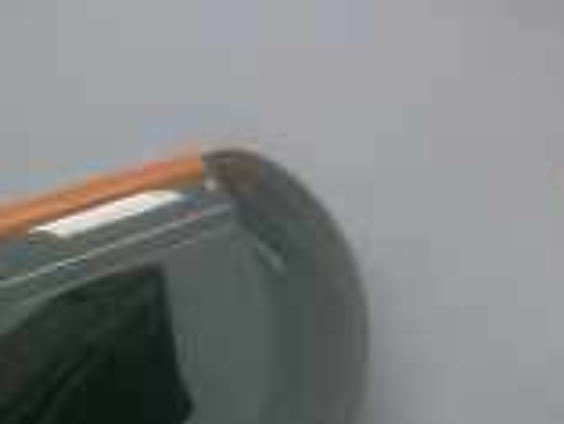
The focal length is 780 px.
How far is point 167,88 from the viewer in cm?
30.4

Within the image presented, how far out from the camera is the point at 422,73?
0.32 metres

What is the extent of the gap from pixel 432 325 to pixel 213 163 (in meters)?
0.09

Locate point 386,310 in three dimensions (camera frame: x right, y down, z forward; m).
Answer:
(0.029, 0.027, 0.214)

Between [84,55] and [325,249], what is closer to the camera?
[325,249]

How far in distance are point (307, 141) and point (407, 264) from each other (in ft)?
0.23

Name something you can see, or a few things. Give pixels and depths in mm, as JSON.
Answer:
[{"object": "pan", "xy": [44, 264], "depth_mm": 223}]

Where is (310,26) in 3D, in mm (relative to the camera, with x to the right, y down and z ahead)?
(14, -80, 348)

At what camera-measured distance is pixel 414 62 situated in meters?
0.32

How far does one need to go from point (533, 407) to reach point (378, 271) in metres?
0.06

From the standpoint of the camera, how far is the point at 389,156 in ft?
0.89

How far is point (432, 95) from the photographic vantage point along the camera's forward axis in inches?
12.02

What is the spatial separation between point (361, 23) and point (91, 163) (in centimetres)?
14.5

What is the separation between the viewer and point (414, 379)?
0.638 ft

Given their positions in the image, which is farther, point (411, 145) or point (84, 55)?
point (84, 55)

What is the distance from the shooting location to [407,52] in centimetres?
33.1

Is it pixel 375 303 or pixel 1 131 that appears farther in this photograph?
pixel 1 131

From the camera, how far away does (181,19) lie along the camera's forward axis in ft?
1.14
